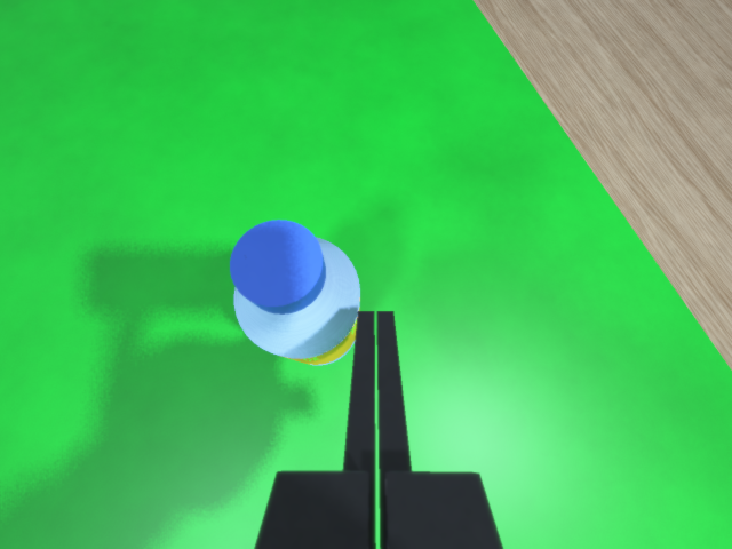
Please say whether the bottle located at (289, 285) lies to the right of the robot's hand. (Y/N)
N.
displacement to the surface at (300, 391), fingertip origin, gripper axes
0.049 m left, 0.090 m down and 0.070 m forward to reach the surface at (300, 391).
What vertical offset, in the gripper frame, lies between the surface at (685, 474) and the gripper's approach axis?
A correction of 0.134 m down.
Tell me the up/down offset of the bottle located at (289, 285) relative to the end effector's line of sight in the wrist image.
0.023 m up in the wrist view.
